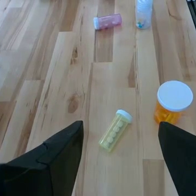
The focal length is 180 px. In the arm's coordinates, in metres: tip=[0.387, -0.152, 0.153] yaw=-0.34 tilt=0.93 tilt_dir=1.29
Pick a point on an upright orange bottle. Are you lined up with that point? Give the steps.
Upright orange bottle: at (172, 103)
Going straight down, the gripper lands at: (125, 177)
Error right in the picture ≈ 0.065 m
Error up in the picture ≈ 0.076 m
Picture right, in the arm's axes = (cos(yaw), sin(yaw)) = (cos(-0.34), sin(-0.34)) = (0.943, -0.333)
Picture up, in the arm's axes = (-sin(yaw), cos(yaw)) = (0.333, 0.943)
Move = error right * picture right + error up * picture up = 0.065 * (0.943, -0.333) + 0.076 * (0.333, 0.943) = (0.087, 0.050) m
Goal = tip + move = (0.387, -0.152) + (0.087, 0.050) = (0.474, -0.102) m
Length of the move = sqrt(0.087^2 + 0.050^2) = 0.100 m
Lined up (within 0.02 m)? 0.100 >= 0.02, so no
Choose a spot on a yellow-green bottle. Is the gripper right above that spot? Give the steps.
Yellow-green bottle: at (115, 129)
Going straight down, the gripper lands at: (125, 177)
Error right in the picture ≈ -0.012 m
Error up in the picture ≈ 0.071 m
Picture right, in the arm's axes = (cos(yaw), sin(yaw)) = (cos(-0.34), sin(-0.34)) = (0.943, -0.333)
Picture up, in the arm's axes = (-sin(yaw), cos(yaw)) = (0.333, 0.943)
Move = error right * picture right + error up * picture up = -0.012 * (0.943, -0.333) + 0.071 * (0.333, 0.943) = (0.012, 0.071) m
Goal = tip + move = (0.387, -0.152) + (0.012, 0.071) = (0.399, -0.081) m
Length of the move = sqrt(0.012^2 + 0.071^2) = 0.072 m
Lined up (within 0.02 m)? 0.072 >= 0.02, so no
